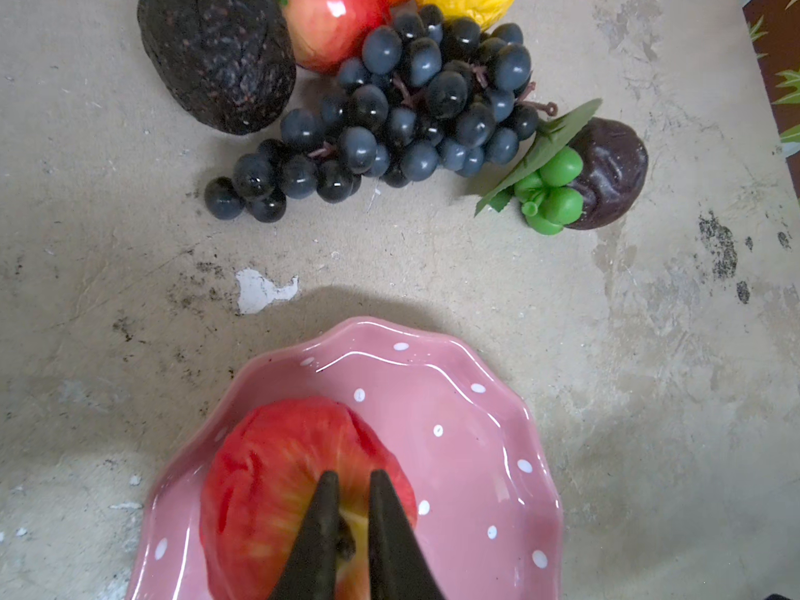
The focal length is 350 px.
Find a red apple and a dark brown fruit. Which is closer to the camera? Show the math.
Red apple: at (295, 440), depth: about 10.1 cm
Dark brown fruit: at (216, 37), depth: about 12.7 cm
Comparison: 10.1 < 12.7
Closer to the camera: red apple
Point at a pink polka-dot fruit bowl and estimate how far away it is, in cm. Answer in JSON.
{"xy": [454, 422], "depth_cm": 18.3}
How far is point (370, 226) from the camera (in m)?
0.195
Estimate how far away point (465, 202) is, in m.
0.219
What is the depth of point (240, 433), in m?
0.105
